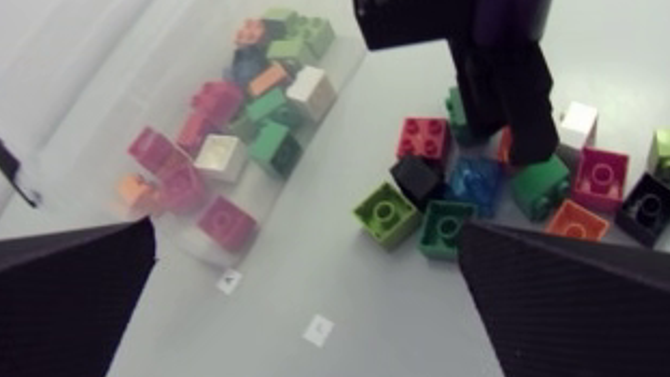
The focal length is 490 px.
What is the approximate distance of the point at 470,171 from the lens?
30.2 centimetres

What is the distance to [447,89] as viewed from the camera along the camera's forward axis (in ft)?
1.19

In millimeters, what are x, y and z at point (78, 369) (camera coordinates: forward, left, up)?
(76, 45, -35)

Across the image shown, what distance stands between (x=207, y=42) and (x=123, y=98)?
64 mm

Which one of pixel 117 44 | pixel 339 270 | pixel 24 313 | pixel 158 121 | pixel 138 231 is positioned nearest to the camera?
pixel 24 313

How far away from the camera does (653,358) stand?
5.3cm

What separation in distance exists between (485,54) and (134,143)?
186 millimetres

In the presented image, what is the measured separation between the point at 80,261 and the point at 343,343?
0.811 ft

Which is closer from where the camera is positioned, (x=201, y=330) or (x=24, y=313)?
(x=24, y=313)

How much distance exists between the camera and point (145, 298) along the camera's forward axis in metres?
0.38

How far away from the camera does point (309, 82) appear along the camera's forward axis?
0.36 metres

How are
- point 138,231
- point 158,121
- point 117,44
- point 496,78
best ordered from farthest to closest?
1. point 117,44
2. point 158,121
3. point 496,78
4. point 138,231

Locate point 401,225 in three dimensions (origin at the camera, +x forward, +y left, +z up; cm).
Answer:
(30.4, -4.2, -2.3)

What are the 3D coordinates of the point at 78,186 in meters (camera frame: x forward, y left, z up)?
(0.209, 0.120, -0.003)

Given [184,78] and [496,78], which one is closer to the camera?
[496,78]

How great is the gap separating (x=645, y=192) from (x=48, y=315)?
0.30 metres

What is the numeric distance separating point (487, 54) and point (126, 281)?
0.20 metres

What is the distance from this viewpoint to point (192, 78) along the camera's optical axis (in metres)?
0.26

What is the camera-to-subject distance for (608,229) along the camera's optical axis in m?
0.27

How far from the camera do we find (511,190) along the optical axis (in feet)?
0.93

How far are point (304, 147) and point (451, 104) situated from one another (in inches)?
4.80

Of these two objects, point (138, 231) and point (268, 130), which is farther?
point (268, 130)

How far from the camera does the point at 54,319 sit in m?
0.07
